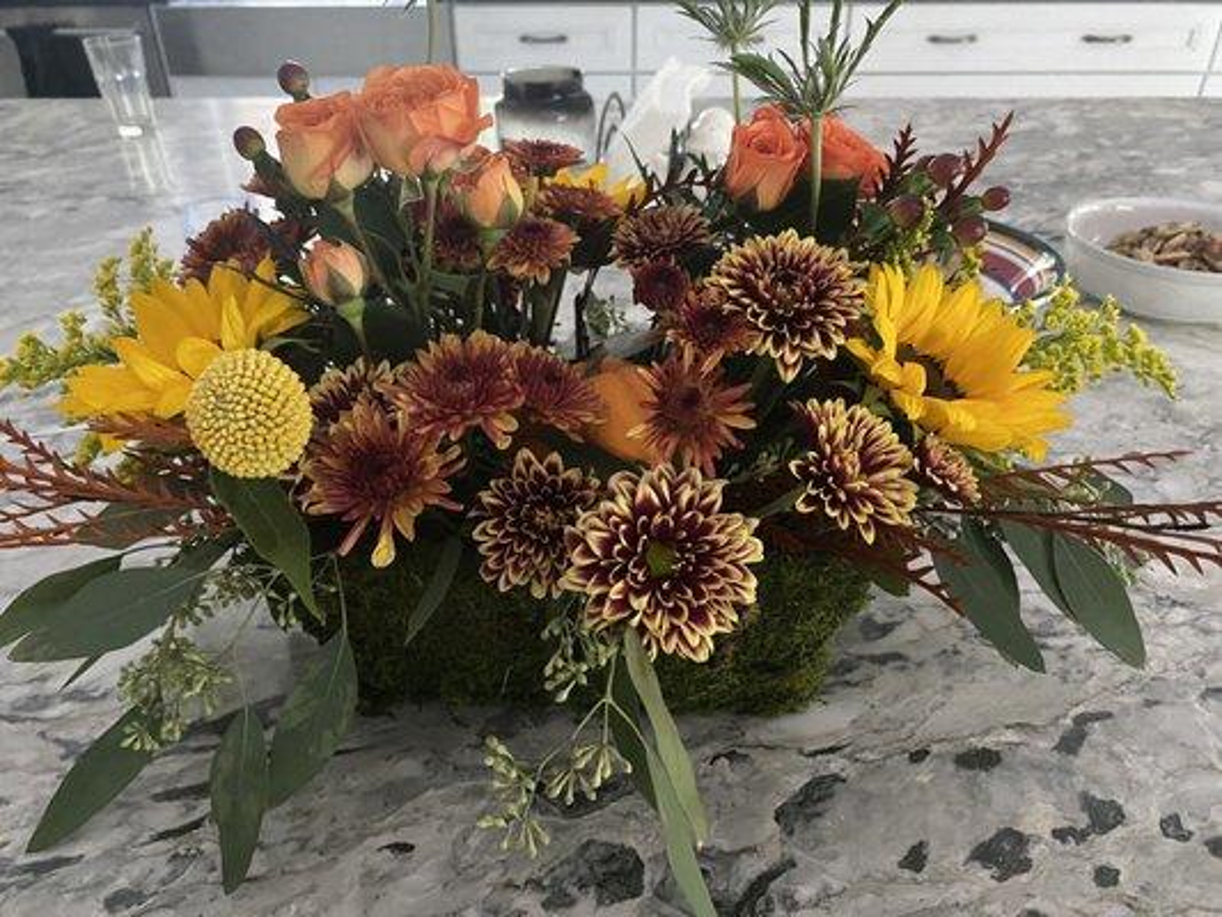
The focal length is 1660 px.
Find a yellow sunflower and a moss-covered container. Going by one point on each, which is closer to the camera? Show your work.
Yellow sunflower: at (179, 342), depth: about 85.0 cm
Moss-covered container: at (519, 654), depth: about 93.5 cm
Compare the depths: 85.0 < 93.5
Closer: yellow sunflower
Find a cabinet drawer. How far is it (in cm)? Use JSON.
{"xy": [1019, 83], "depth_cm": 306.7}
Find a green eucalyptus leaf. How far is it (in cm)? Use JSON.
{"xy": [666, 734], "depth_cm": 83.8}
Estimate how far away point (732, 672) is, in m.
0.943
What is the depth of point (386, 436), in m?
0.818
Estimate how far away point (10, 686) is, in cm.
100.0
